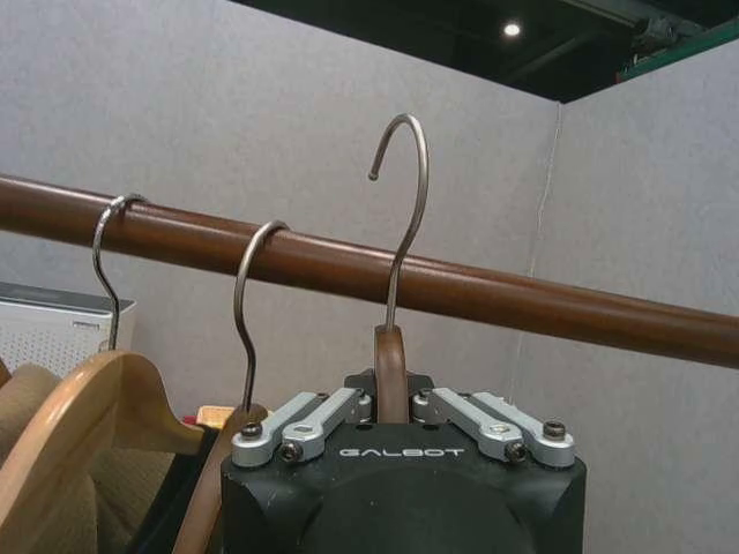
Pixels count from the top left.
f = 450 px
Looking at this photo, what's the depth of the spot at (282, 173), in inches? About 40.7 in
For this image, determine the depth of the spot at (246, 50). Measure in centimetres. About 97.5 cm
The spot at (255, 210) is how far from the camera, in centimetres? About 102.7 cm
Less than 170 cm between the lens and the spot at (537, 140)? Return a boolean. True
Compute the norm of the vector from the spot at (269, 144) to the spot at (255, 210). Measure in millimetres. About 151 mm
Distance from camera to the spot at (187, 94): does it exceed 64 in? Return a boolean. False
